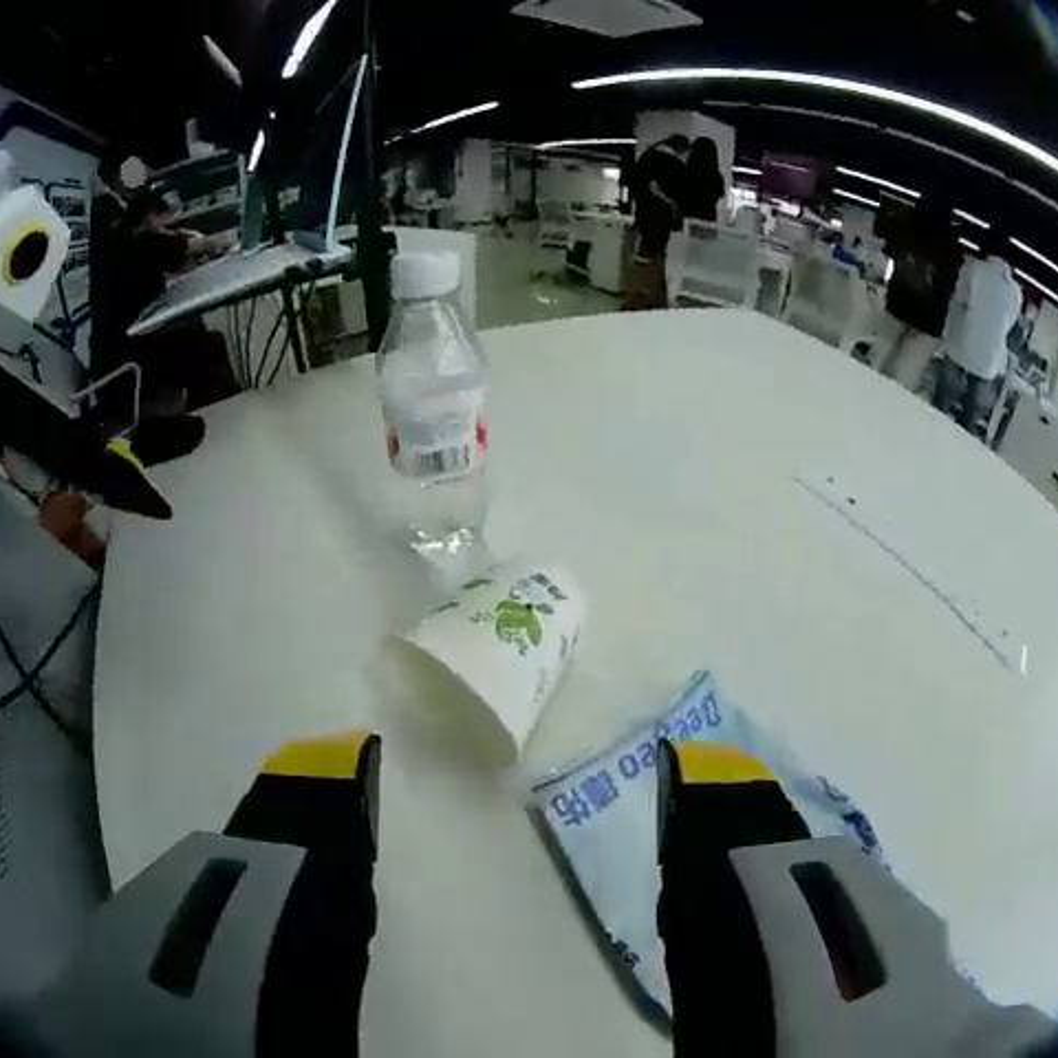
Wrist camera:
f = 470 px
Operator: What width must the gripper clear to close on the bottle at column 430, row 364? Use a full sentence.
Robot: Measured across, the bottle at column 430, row 364 comes to 49 mm.
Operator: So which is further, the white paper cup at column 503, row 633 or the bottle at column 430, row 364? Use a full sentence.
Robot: Of the white paper cup at column 503, row 633 and the bottle at column 430, row 364, the one sitting further away is the bottle.
